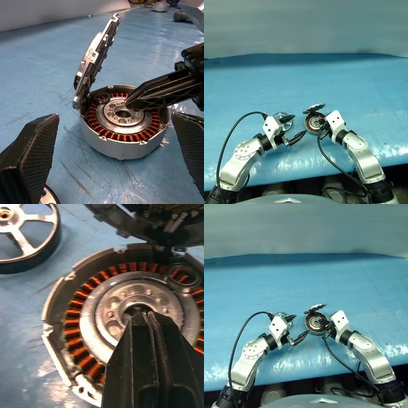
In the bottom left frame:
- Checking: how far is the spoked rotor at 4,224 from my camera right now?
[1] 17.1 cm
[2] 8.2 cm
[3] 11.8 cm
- 1
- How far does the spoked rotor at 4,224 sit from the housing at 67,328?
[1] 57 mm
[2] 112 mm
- 2
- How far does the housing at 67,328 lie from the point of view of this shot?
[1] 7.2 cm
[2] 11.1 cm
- 2
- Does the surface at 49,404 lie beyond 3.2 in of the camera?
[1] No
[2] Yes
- 2
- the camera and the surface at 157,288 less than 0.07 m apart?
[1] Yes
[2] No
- 2
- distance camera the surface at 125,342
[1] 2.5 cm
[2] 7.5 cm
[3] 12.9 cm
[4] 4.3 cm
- 2
